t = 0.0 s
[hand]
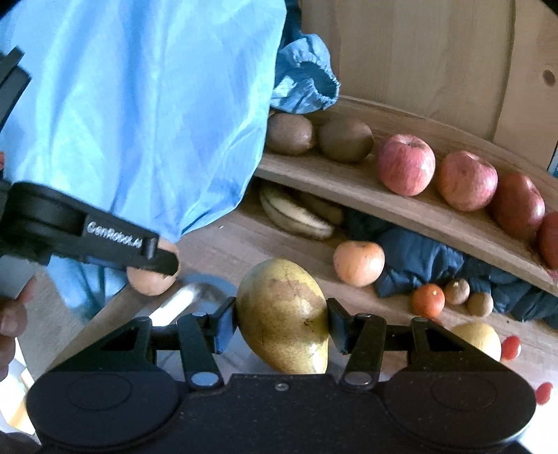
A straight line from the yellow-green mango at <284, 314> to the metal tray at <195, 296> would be 14cm long.
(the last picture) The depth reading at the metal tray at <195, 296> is 22cm.
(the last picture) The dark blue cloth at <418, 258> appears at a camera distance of 22cm.
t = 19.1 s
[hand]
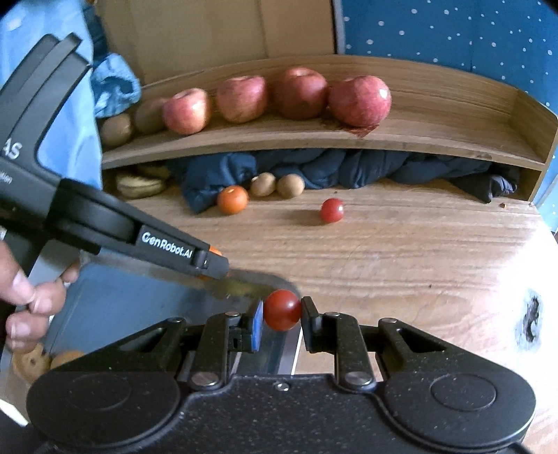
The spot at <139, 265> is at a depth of 24cm.
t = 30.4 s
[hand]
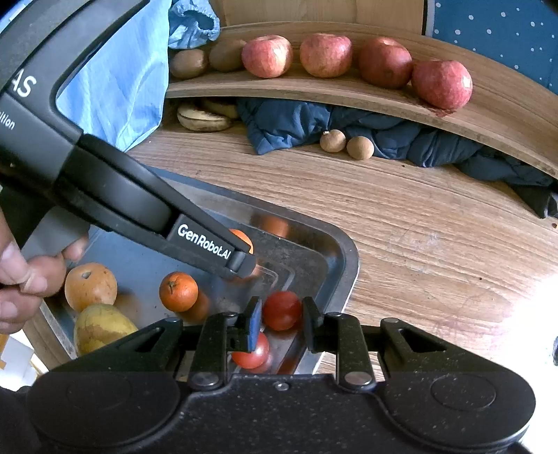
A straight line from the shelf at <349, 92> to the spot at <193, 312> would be 26cm long.
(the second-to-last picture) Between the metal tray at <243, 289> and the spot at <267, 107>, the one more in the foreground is the metal tray at <243, 289>.
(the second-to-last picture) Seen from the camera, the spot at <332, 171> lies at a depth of 29cm.
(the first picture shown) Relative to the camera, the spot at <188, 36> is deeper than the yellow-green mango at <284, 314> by 7cm.
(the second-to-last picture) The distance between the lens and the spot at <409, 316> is 19cm.
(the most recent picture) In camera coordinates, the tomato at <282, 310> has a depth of 14cm.
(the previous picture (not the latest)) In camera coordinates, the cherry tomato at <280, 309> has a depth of 14cm.
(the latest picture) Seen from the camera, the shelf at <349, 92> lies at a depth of 24cm.
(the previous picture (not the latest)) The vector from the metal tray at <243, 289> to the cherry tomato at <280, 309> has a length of 8cm.
